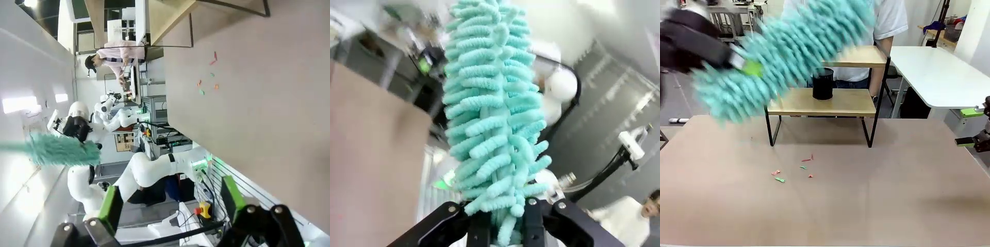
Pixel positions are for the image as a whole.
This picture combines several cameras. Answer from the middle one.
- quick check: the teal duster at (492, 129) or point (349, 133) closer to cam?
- The teal duster at (492, 129).
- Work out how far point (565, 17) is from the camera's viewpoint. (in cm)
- 248.9 cm.
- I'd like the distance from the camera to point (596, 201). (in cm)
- 218.5 cm.
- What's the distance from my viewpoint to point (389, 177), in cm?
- 52.2 cm.
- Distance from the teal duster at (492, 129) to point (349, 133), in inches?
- 24.9 in.
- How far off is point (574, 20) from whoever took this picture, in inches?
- 97.9 in.
